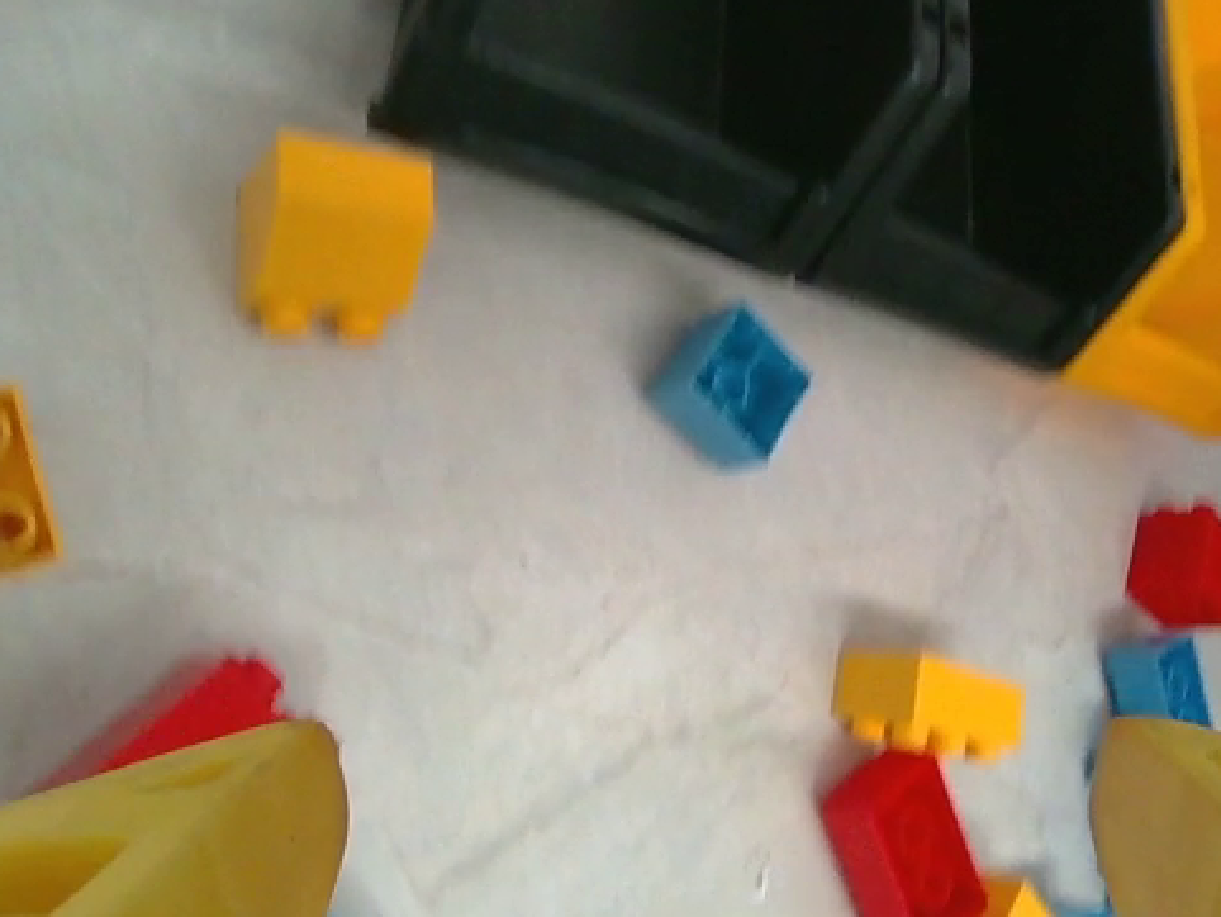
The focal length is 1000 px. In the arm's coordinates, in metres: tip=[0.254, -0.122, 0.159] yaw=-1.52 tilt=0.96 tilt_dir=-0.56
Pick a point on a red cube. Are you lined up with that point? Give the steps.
Red cube: at (892, 827)
Spot straight below the gripper: (260, 730)
Gap right in the image ≈ 0.163 m
Gap up in the image ≈ -0.029 m
Image right, in the arm's axes = (cos(yaw), sin(yaw)) = (cos(-1.52), sin(-1.52)) = (0.051, -0.999)
Image up, in the arm's axes = (-sin(yaw), cos(yaw)) = (0.999, 0.051)
Move = gap right * image right + gap up * image up = 0.163 * (0.051, -0.999) + (-0.029) * (0.999, 0.051) = (-0.021, -0.164) m
New position = tip + move = (0.254, -0.122) + (-0.021, -0.164) = (0.233, -0.286) m
Distance to move = sqrt((-0.021)^2 + (-0.164)^2) = 0.165 m
Lined up (within 0.02 m)? 0.165 >= 0.02, so no
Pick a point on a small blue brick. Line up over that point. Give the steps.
Small blue brick: at (730, 388)
Spot straight below the gripper: (260, 730)
Gap right in the image ≈ 0.111 m
Gap up in the image ≈ 0.088 m
Image right, in the arm's axes = (cos(yaw), sin(yaw)) = (cos(-1.52), sin(-1.52)) = (0.051, -0.999)
Image up, in the arm's axes = (-sin(yaw), cos(yaw)) = (0.999, 0.051)
Move = gap right * image right + gap up * image up = 0.111 * (0.051, -0.999) + 0.088 * (0.999, 0.051) = (0.094, -0.106) m
New position = tip + move = (0.254, -0.122) + (0.094, -0.106) = (0.348, -0.228) m
Distance to move = sqrt(0.094^2 + (-0.106)^2) = 0.142 m
Lined up to begin with (within 0.02 m)? 0.142 >= 0.02, so no
